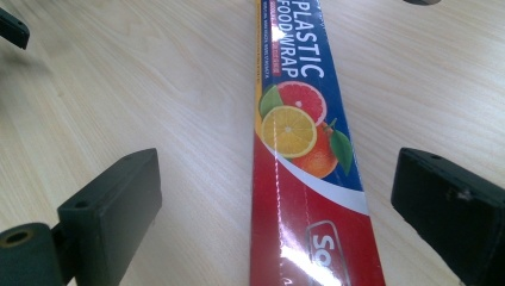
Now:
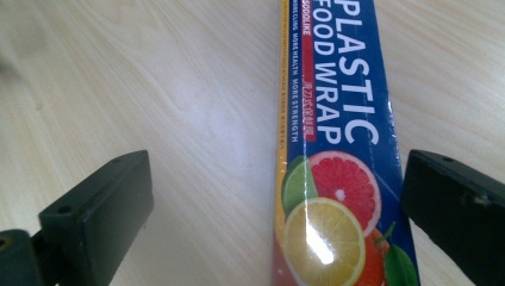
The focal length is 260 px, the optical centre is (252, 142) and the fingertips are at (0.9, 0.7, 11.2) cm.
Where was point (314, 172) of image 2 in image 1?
[280, 92]
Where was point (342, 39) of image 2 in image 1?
[298, 22]
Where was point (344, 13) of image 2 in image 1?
[299, 9]
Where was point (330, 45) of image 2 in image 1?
[289, 25]
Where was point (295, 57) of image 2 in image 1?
[266, 33]
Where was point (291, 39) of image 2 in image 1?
[262, 23]
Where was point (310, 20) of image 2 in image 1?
[275, 12]
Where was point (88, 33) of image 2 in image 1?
[103, 43]
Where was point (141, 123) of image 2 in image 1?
[148, 101]
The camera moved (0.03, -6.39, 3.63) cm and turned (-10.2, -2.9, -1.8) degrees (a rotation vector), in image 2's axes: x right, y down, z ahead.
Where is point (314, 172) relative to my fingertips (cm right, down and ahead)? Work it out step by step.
Same point in image 1: (280, 92)
Lens distortion: small
With the camera's turn undone = (280, 92) rotated by (10.2, 2.9, 1.8) degrees = (298, 42)
Parallax in y = 42 - 172 = -130 px
Pixels from centre = 42 - 142 = -100 px
Depth = (focal length * move down - pixels from centre * move ahead) / parallax = (260 * (-6.39) - (-100) * 3.63) / (-130) = (-1661.4 - (-363)) / (-130) = -1298.4 / (-130) = 10.0 cm
Right of the camera = (x - centre x) * depth / focal length = (314 - 252) * 10.0 / 260 = 2.4 cm
Down from the camera = (y - centre y) * depth / focal length = (172 - 142) * 10.0 / 260 = 1.2 cm
Offset = (right, down, depth) - fingertips = (2.4, 1.2, 10.0) - (0.9, 0.7, 11.2) = (1.5, 0.5, -1.2) cm
Would the fingertips close on that exact spot? yes
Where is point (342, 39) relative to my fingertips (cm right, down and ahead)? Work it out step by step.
Same point in image 1: (298, 22)
Lens distortion: small
With the camera's turn undone = (298, 22) rotated by (10.2, 2.9, 1.8) degrees = (323, -40)
Parallax in y = -40 - 39 = -79 px
Pixels from centre = -40 - 142 = -182 px
Depth = (focal length * move down - pixels from centre * move ahead) / parallax = (260 * (-6.39) - (-182) * 3.63) / (-79) = (-1661.4 - (-660.66)) / (-79) = -1000.74 / (-79) = 12.7 cm
Right of the camera = (x - centre x) * depth / focal length = (342 - 252) * 12.7 / 260 = 4.4 cm
Down from the camera = (y - centre y) * depth / focal length = (39 - 142) * 12.7 / 260 = -5.0 cm
Offset = (right, down, depth) - fingertips = (4.4, -5.0, 12.7) - (0.9, 0.7, 11.2) = (3.5, -5.7, 1.5) cm
Would the fingertips close on that exact spot? no
